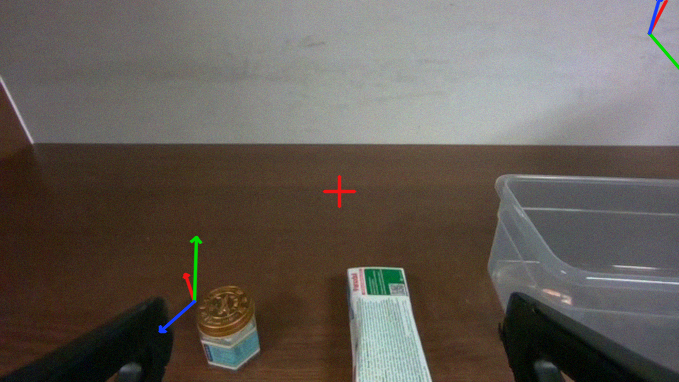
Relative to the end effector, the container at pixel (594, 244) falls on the right.
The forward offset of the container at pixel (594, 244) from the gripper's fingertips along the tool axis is 21.1 cm.
